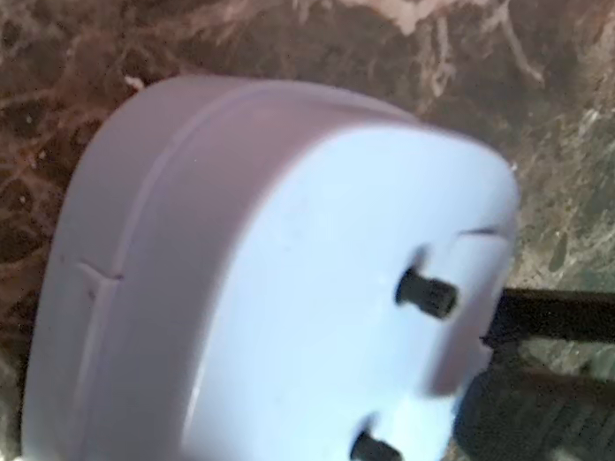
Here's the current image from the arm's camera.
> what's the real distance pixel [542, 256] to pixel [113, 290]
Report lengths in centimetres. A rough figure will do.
Somewhere around 24 cm.
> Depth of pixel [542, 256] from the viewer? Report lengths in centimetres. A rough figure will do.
I'd say 29 cm.
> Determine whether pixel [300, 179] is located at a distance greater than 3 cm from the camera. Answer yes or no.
Yes
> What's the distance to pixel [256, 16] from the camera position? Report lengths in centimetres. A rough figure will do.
It's roughly 12 cm from the lens.
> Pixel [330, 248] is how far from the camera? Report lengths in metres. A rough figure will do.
Its depth is about 0.09 m.
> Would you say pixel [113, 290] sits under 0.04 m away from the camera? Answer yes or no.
No
